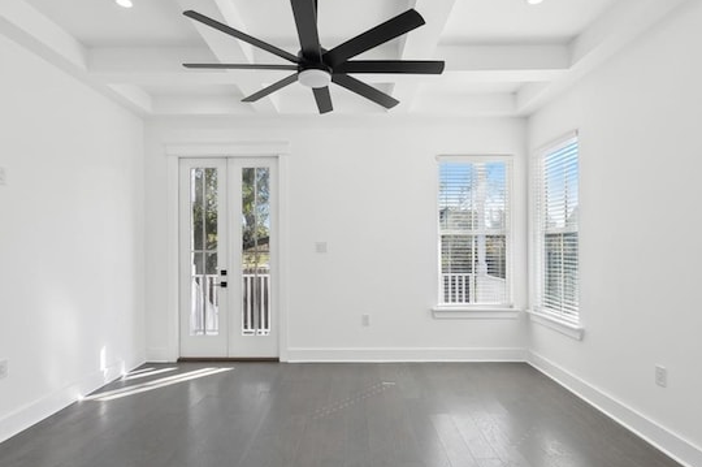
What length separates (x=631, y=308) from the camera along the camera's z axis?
9.90 feet

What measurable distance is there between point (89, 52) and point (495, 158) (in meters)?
3.83

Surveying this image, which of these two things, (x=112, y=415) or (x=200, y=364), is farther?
(x=200, y=364)

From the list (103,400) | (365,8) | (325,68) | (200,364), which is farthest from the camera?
(200,364)

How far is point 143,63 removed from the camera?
3469mm

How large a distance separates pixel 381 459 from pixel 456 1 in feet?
9.22

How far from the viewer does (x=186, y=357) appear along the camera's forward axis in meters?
4.79

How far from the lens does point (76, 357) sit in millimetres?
3603

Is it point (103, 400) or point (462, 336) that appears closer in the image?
point (103, 400)

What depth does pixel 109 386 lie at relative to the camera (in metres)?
3.92

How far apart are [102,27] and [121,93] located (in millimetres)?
909

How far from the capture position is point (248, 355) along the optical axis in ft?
15.7

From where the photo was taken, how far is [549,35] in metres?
3.28

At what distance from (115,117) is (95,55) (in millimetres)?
837

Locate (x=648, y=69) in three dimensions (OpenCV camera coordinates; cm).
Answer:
(189, -104, 285)

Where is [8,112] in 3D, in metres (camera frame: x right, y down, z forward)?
(-2.23, -0.79, 2.93)

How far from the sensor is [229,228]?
4.79 metres

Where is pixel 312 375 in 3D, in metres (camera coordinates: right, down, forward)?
(-0.36, 1.34, 4.21)

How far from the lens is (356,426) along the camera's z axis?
3.03 m

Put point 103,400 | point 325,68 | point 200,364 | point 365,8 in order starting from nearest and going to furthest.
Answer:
1. point 325,68
2. point 365,8
3. point 103,400
4. point 200,364

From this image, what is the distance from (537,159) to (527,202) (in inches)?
18.3

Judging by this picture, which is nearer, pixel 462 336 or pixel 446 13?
pixel 446 13

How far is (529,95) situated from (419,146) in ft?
3.80
